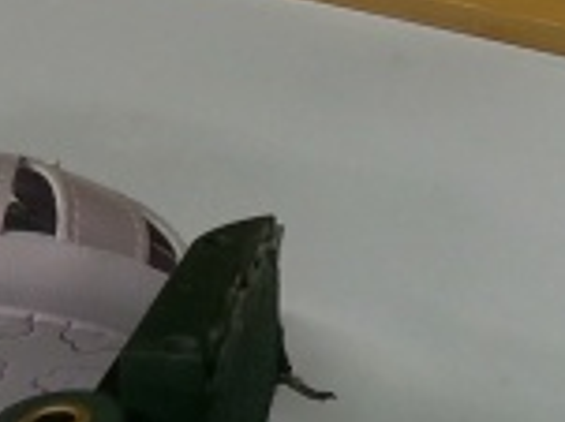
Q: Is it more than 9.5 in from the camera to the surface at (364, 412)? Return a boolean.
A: False
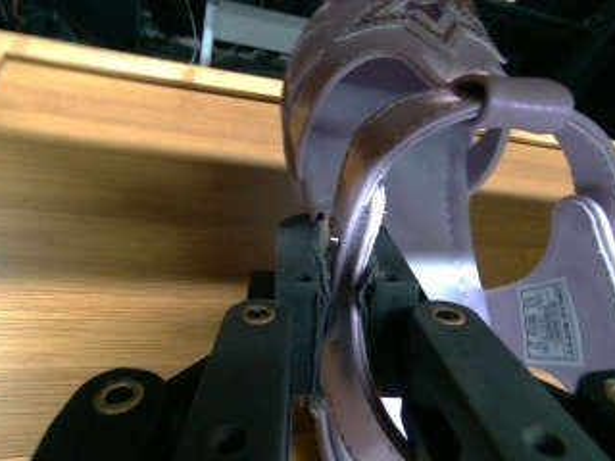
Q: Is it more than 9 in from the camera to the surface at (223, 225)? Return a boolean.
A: False
